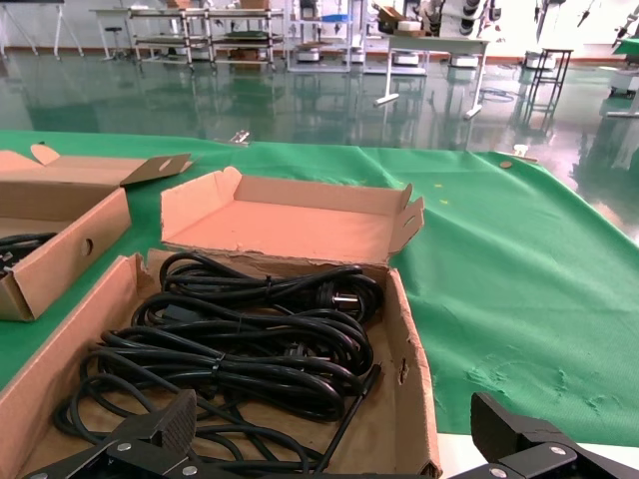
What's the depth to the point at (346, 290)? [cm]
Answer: approx. 32.9 cm
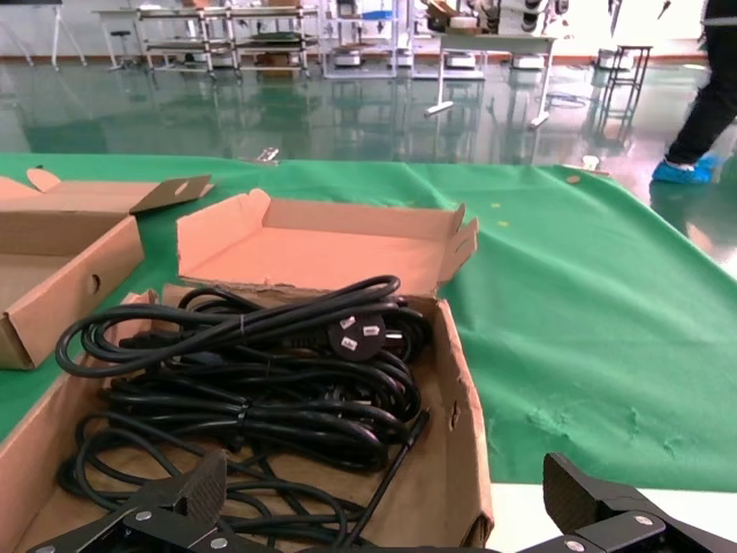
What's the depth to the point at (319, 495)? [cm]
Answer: approx. 24.7 cm
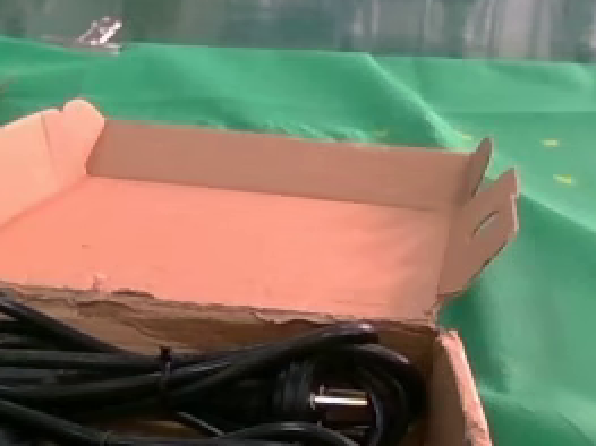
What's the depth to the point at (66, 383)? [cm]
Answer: approx. 33.4 cm
